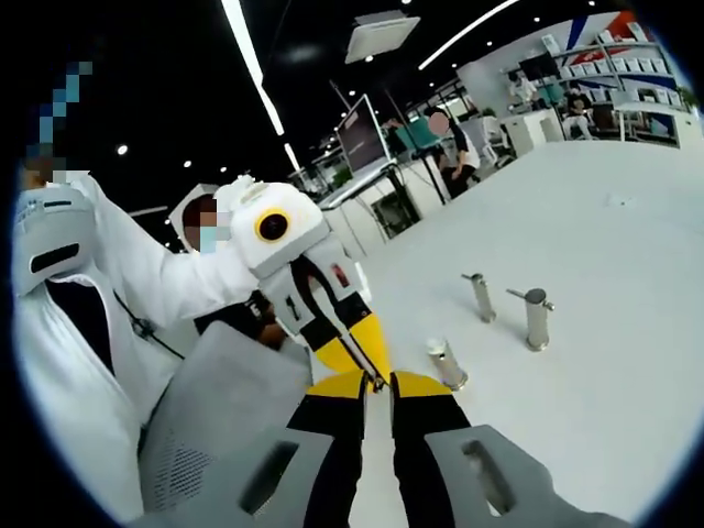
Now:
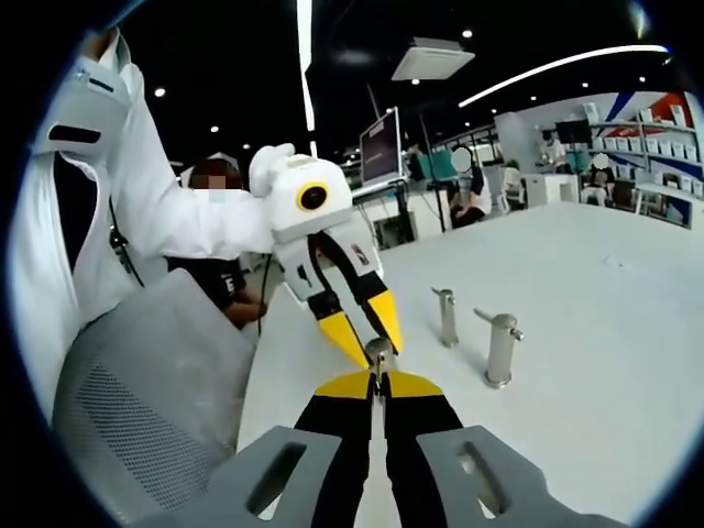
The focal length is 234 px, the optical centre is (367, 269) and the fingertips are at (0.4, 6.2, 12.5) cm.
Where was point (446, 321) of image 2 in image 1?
[481, 301]
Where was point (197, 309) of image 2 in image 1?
[239, 350]
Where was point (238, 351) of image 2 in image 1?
[288, 374]
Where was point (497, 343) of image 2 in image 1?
[533, 317]
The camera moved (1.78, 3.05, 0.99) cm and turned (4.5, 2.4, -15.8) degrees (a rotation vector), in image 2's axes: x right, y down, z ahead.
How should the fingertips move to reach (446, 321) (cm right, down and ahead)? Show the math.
Same point in image 1: (481, 301)
Lens distortion: too large to triangulate
Estimated depth ≈ 21.7 cm
Right of the camera ≈ 7.7 cm
Down from the camera ≈ 5.2 cm
Offset = (right, down, depth) - fingertips = (7.7, 5.2, 21.7) - (0.4, 6.2, 12.5) = (7.3, -1.0, 9.2) cm
Between the fingers? no
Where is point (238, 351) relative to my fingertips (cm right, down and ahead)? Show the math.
Same point in image 1: (288, 374)
Lens distortion: too large to triangulate
Estimated depth ≈ 27.9 cm
Right of the camera ≈ -18.3 cm
Down from the camera ≈ 11.7 cm
Offset = (right, down, depth) - fingertips = (-18.3, 11.7, 27.9) - (0.4, 6.2, 12.5) = (-18.7, 5.5, 15.4) cm
Between the fingers? no
